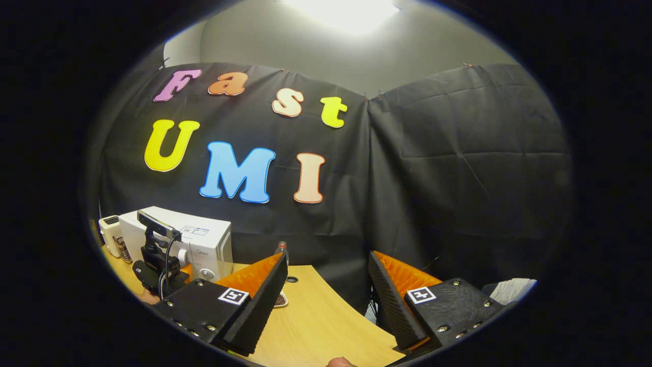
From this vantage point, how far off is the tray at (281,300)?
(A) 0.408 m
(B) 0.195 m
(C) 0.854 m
A

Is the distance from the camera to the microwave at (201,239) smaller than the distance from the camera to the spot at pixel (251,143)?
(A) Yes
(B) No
A

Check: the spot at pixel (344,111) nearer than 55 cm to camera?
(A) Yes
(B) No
B

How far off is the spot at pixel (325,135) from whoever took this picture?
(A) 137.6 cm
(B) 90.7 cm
B

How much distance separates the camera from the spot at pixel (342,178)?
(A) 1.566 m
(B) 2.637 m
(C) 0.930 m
C

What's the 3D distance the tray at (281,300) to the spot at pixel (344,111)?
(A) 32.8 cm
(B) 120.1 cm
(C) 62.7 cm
B

